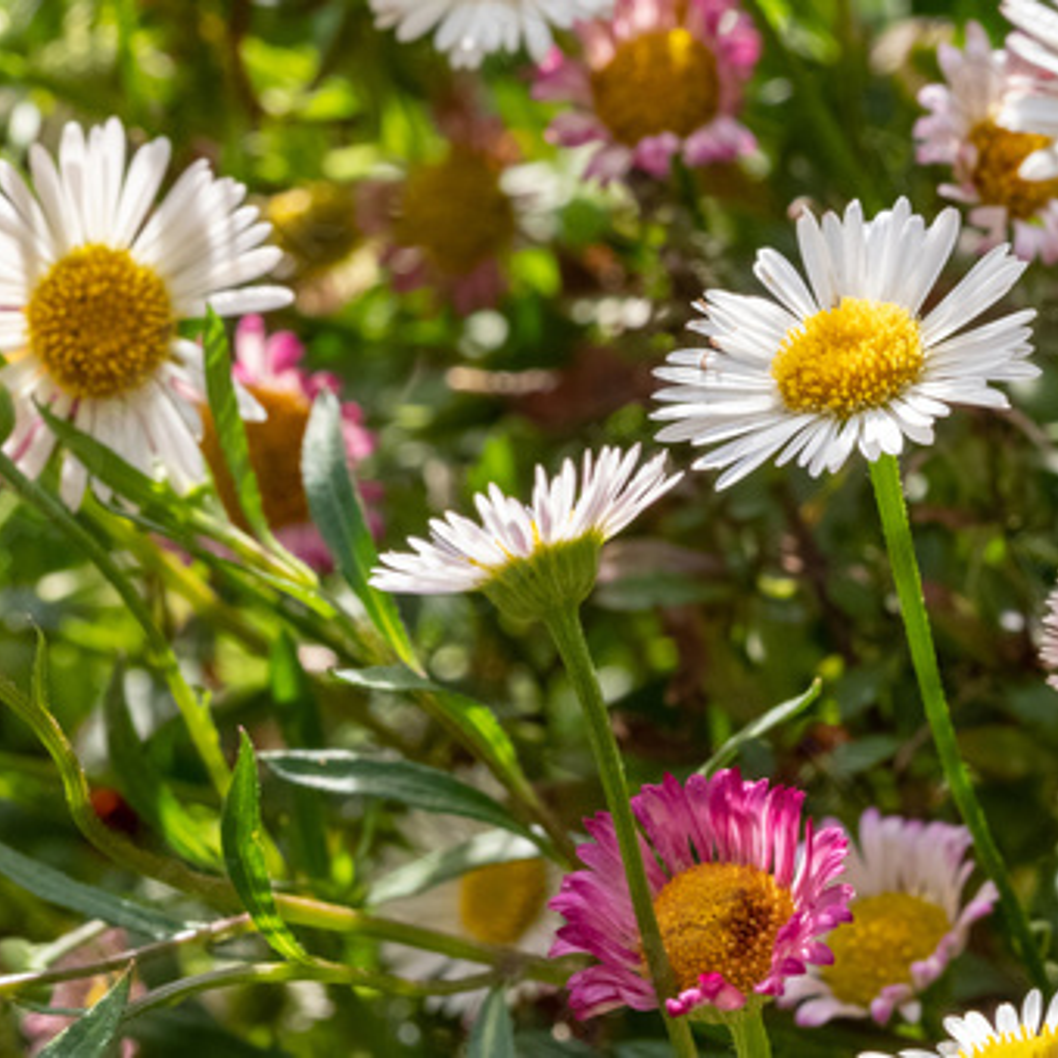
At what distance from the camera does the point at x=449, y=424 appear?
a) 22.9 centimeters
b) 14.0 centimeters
a)
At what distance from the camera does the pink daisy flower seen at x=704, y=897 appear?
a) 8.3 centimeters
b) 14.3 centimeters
b)
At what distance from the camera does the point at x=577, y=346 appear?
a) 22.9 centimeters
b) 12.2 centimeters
a)
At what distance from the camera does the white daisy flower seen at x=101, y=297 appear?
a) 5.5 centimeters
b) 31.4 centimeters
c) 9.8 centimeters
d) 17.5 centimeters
d)
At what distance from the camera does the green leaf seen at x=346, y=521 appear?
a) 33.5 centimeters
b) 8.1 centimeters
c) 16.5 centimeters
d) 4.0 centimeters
c)
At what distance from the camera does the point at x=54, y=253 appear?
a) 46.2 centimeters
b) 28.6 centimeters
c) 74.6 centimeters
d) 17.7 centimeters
d)
